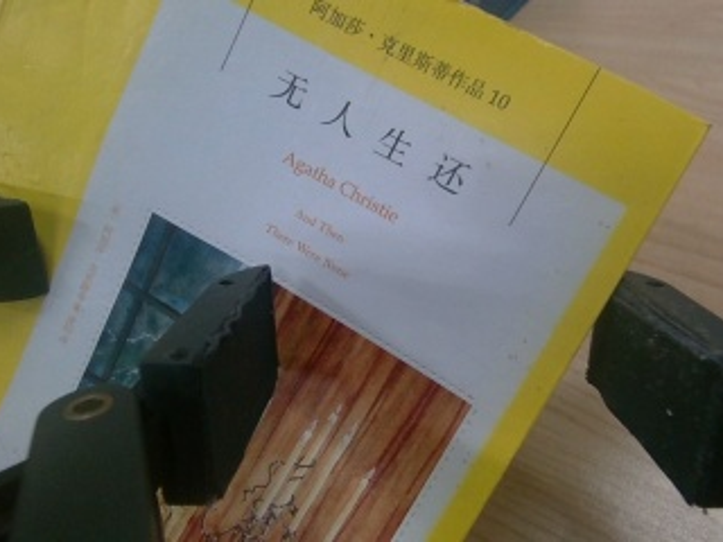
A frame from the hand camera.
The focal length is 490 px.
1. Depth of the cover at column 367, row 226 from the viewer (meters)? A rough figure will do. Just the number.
0.10
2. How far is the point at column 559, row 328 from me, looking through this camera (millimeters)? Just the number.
84
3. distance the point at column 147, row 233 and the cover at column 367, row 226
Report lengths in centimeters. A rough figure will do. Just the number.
5
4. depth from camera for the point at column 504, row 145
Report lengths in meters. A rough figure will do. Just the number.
0.09
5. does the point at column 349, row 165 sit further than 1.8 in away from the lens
Yes.
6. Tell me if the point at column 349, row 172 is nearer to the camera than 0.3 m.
Yes.
